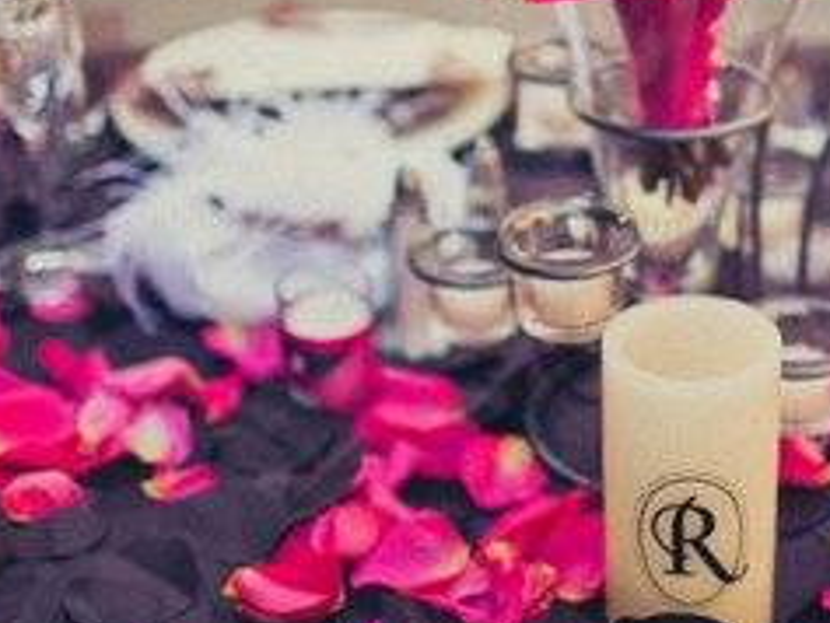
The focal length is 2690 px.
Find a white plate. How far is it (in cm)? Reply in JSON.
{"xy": [323, 68], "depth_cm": 167.8}
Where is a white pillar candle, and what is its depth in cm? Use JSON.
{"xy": [691, 463], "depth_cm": 115.5}
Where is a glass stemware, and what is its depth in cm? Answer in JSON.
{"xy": [26, 89], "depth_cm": 151.3}
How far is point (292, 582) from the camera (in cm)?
124.4
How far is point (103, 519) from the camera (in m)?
1.305
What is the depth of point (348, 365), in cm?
139.6
